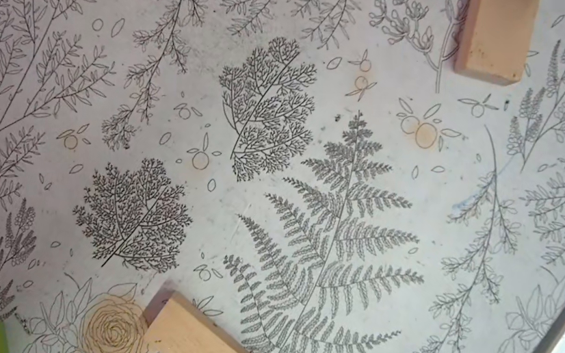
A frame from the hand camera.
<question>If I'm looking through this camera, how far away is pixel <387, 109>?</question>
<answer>9.8 inches</answer>
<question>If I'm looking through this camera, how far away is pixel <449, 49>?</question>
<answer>9.8 inches</answer>
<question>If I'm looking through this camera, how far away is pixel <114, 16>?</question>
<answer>9.4 inches</answer>
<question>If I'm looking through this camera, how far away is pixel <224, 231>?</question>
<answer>9.7 inches</answer>
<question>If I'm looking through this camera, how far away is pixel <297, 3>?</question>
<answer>9.6 inches</answer>
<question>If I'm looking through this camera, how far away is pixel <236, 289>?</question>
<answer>9.7 inches</answer>
